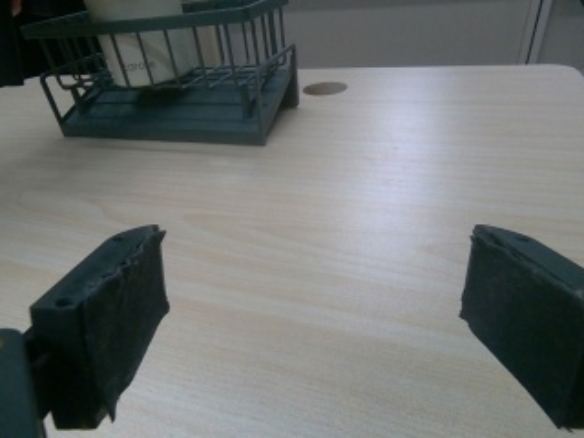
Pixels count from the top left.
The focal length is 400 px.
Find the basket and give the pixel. (185, 86)
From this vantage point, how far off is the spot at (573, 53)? Around 151.1 cm
